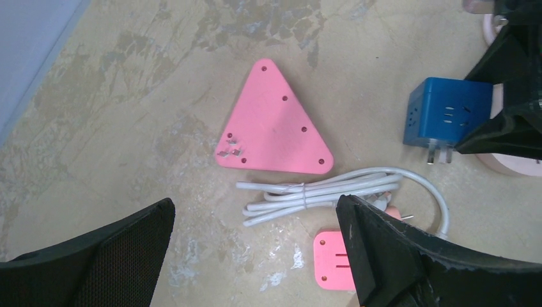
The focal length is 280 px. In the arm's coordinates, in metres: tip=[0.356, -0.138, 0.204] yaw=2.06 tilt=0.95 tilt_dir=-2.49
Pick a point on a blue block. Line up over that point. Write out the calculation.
Blue block: at (449, 109)
Where the gripper would land: (297, 191)
Offset right in the image: about 0.145 m
Offset up in the image: about 0.079 m
Image right, in the arm's axes = (cos(yaw), sin(yaw)) = (cos(2.06), sin(2.06)) = (-0.470, 0.883)
Image up, in the arm's axes = (-sin(yaw), cos(yaw)) = (-0.883, -0.470)
Move = offset right * image right + offset up * image up = 0.145 * (-0.470, 0.883) + 0.079 * (-0.883, -0.470) = (-0.138, 0.091) m
Goal = tip + move = (0.356, -0.138) + (-0.138, 0.091) = (0.218, -0.047) m
Length of the move = sqrt((-0.138)^2 + 0.091^2) = 0.165 m
Lined up already (within 0.02 m)? 0.165 >= 0.02, so no
